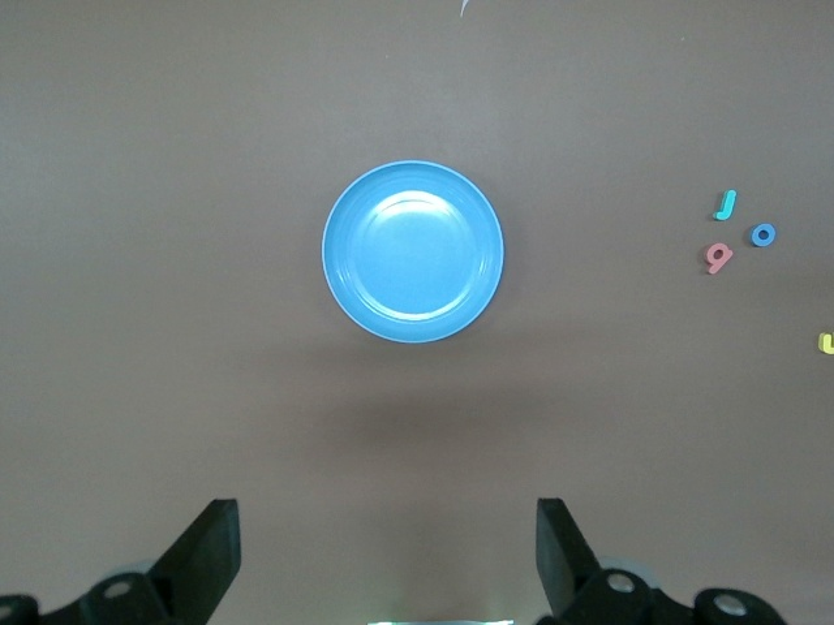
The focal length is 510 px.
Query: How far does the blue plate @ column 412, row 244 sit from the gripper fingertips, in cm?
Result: Right now, the blue plate @ column 412, row 244 is 42.6 centimetres from the gripper tips.
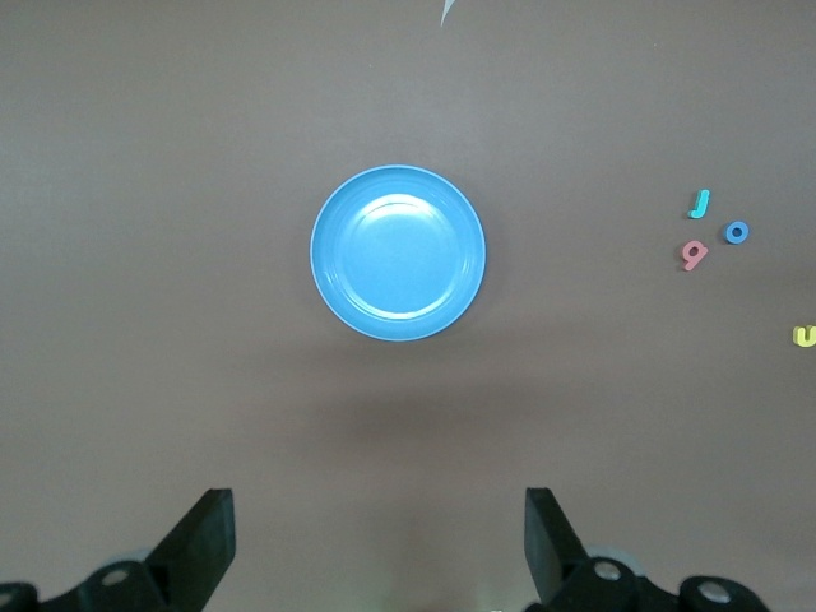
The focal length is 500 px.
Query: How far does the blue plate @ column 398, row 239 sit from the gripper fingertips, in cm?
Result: Right now, the blue plate @ column 398, row 239 is 43.1 centimetres from the gripper tips.
